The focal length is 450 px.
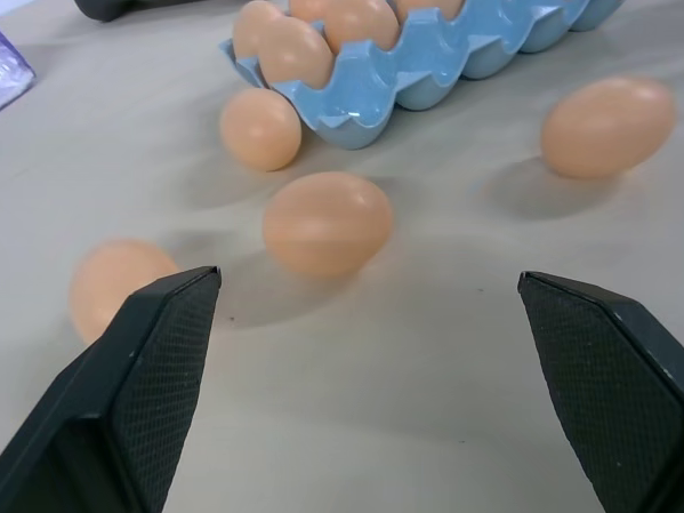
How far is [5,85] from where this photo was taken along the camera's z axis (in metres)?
0.360

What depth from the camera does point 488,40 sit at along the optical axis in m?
0.242

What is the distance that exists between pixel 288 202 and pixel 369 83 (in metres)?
0.105

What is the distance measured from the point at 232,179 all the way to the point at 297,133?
54 mm

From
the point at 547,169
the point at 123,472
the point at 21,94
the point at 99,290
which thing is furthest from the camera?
the point at 21,94

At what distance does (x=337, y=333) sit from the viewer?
0.165 meters

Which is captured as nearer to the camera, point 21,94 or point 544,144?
point 544,144

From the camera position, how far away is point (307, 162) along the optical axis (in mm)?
247

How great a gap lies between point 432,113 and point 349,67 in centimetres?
5.9

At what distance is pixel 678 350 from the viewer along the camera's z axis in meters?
0.066

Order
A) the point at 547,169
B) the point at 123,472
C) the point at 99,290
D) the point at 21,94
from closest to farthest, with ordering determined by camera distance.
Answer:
the point at 123,472
the point at 99,290
the point at 547,169
the point at 21,94

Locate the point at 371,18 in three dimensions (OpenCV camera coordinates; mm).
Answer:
(16, -129, 242)

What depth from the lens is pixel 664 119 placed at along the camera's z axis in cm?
16.8

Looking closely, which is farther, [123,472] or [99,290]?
[99,290]

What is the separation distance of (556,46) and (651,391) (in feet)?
0.945

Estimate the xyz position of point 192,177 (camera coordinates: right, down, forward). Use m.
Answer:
(-0.086, -0.046, 0.259)

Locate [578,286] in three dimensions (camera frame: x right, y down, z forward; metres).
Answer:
(0.046, 0.006, 0.087)

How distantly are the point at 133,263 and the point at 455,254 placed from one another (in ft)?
0.396

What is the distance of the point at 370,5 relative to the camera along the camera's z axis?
0.242 meters

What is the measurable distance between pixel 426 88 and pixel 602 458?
8.07 inches

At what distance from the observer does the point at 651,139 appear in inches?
6.73

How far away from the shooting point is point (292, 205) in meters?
0.159
